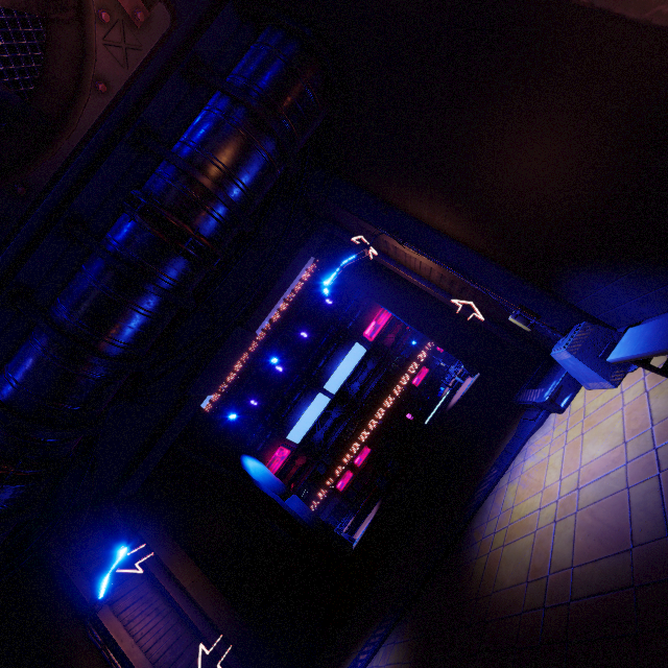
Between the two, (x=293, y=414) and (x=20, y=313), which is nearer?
(x=20, y=313)

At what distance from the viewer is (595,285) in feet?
21.8

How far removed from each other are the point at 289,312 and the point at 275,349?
530 cm

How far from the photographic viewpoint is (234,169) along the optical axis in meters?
5.87

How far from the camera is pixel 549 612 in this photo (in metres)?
4.14

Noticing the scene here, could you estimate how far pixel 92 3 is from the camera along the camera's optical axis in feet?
12.7

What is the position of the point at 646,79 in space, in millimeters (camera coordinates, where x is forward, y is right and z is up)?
(3391, 3173, 2580)

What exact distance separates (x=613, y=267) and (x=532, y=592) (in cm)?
540

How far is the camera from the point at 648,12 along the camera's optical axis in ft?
7.84

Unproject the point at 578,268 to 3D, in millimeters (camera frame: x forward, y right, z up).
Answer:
(6535, 4789, 1276)

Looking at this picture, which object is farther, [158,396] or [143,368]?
[158,396]

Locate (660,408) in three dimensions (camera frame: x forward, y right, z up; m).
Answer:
(4.73, 4.62, -1.06)

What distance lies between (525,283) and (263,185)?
21.0ft

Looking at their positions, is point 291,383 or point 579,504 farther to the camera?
point 291,383

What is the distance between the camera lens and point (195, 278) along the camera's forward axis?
6453 mm

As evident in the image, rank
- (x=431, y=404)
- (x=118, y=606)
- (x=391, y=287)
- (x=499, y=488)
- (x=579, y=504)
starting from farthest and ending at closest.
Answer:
(x=431, y=404) → (x=391, y=287) → (x=118, y=606) → (x=499, y=488) → (x=579, y=504)

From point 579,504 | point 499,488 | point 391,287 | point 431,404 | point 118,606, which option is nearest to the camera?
point 579,504

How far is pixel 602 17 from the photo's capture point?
126 inches

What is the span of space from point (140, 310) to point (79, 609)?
8.89 m

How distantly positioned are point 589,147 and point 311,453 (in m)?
26.4

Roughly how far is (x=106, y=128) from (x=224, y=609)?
45.3ft

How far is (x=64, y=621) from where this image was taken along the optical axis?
336 inches

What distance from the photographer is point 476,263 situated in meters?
8.38
